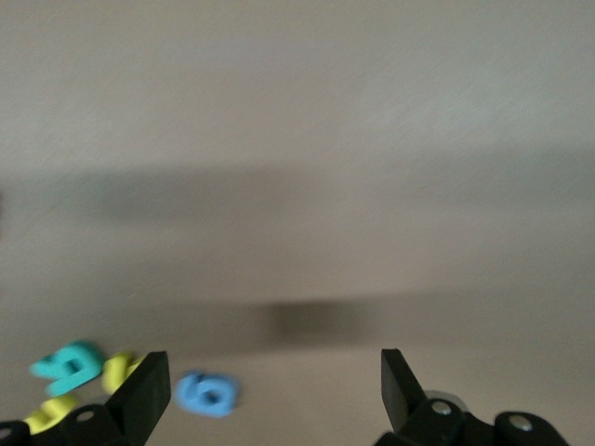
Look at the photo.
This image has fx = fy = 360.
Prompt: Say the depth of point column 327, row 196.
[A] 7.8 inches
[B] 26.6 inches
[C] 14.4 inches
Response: [A]

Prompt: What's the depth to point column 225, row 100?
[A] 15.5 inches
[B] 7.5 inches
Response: [B]

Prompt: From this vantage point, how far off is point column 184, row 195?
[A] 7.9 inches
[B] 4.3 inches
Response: [A]

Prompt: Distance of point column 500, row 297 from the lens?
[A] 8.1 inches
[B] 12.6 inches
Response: [A]

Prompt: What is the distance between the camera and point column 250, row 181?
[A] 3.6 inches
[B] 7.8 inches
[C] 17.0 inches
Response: [B]

